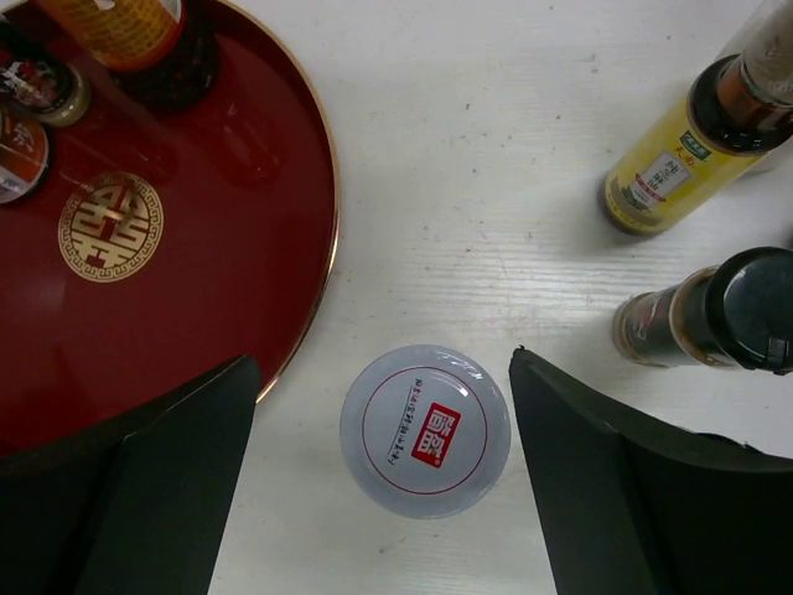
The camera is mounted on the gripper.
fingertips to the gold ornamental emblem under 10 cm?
No.
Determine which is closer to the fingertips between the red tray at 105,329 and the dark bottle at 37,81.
red tray
